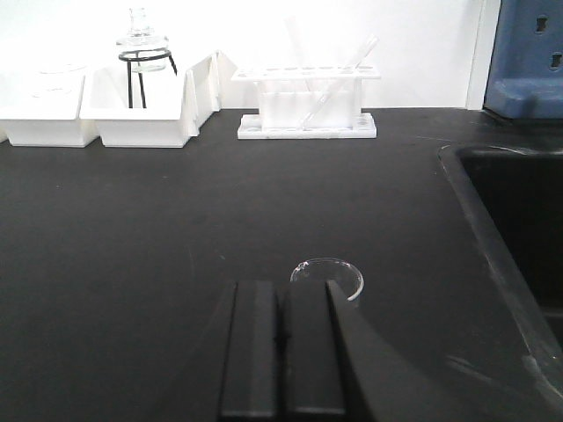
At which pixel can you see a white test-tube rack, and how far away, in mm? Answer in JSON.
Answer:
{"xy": [307, 105], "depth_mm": 675}

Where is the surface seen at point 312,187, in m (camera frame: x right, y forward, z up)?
(0.039, 0.527, 0.008)

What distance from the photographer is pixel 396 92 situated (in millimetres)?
779

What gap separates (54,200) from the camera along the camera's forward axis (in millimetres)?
530

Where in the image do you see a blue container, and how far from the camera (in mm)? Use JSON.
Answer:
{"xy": [523, 57], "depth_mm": 695}

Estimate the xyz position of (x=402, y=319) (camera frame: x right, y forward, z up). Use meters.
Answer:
(0.092, 0.329, -0.094)

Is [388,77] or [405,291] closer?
[405,291]

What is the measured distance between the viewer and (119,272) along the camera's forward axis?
397 millimetres

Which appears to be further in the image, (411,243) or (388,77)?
(388,77)

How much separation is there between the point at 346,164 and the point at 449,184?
132 mm

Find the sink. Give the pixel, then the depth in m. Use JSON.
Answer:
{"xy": [519, 212], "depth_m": 0.623}

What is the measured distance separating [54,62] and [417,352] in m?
0.784

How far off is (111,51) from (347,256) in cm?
65.0

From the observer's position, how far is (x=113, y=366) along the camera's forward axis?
30.2cm

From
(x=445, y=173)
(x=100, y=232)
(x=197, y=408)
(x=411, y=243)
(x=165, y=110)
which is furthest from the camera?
(x=165, y=110)

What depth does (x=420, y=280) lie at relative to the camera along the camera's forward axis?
36.7cm

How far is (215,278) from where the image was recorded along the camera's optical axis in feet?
1.256

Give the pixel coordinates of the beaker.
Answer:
[327, 275]

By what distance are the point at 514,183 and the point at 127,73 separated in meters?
0.598

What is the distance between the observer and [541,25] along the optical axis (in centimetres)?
66.8

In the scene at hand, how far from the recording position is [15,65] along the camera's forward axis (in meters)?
0.731
